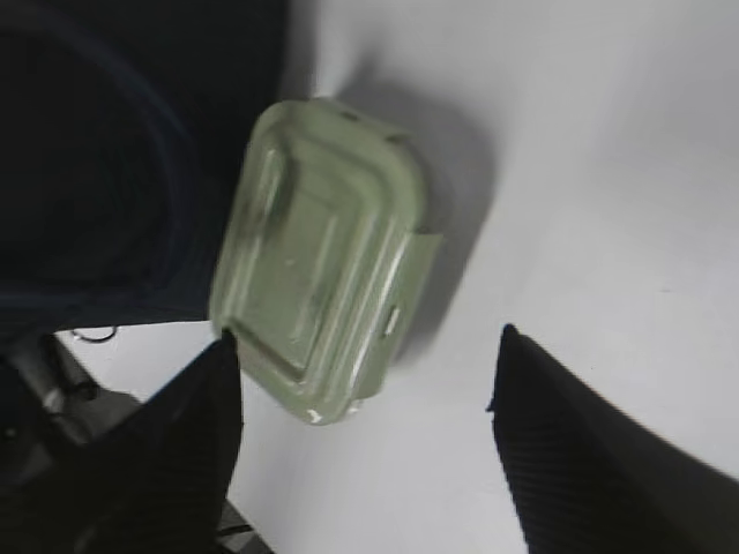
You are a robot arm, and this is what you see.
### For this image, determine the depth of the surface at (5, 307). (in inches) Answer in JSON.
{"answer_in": 8.9}

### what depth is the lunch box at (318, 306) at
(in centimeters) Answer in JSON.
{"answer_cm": 25.5}

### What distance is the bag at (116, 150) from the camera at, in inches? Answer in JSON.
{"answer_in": 9.6}

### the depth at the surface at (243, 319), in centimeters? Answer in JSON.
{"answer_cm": 28.6}

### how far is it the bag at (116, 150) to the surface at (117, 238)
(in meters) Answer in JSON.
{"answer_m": 0.043}

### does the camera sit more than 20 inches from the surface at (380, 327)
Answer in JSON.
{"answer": false}

